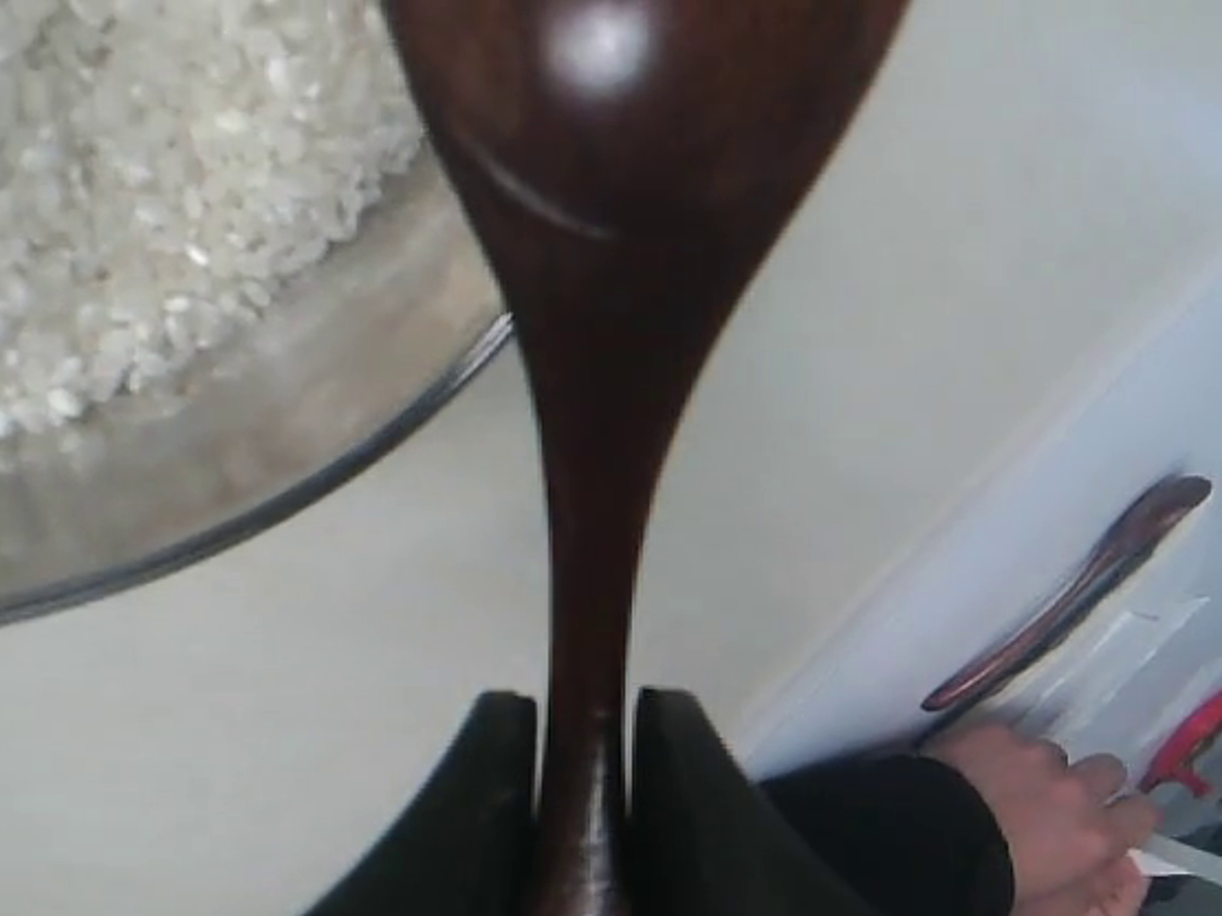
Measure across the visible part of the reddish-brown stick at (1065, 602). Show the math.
Physical span: about 17.1 cm
Opposite edges: (950, 712), (1197, 477)
Span in pixels = sqrt((1197 - 950)^2 + (712 - 477)^2) = 341 px
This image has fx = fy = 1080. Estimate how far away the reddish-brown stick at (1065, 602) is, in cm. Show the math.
Distance from the camera = focal length * physical span / span in pixels = 1080 * 17.1 / 341 = 54.2 cm
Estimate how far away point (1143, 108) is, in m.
0.316
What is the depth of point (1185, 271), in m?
0.407
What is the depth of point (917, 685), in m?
0.540
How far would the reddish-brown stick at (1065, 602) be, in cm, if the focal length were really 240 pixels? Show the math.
Distance from the camera = focal length * physical span / span in pixels = 240 * 17.1 / 341 = 12.0 cm
